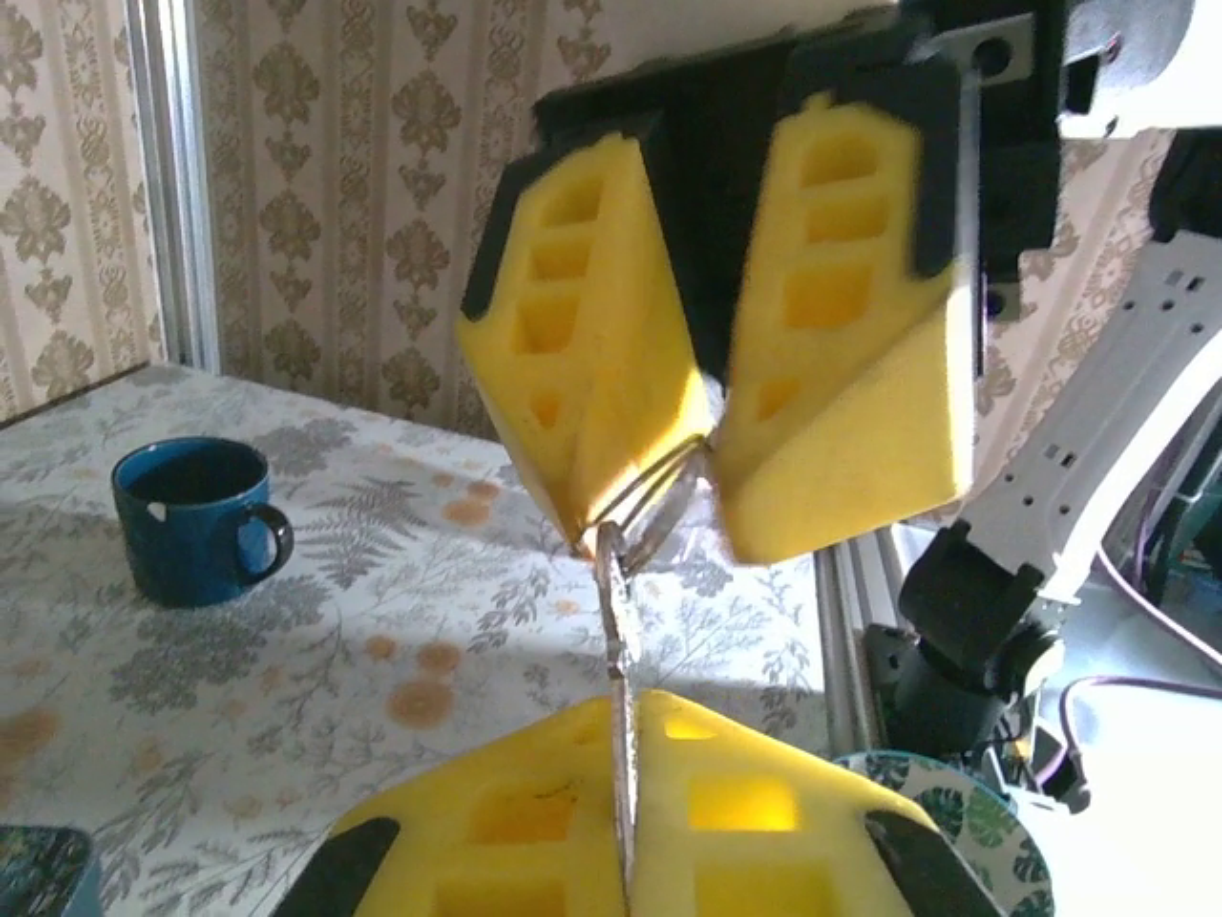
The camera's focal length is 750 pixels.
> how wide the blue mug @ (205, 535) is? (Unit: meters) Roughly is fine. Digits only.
0.09
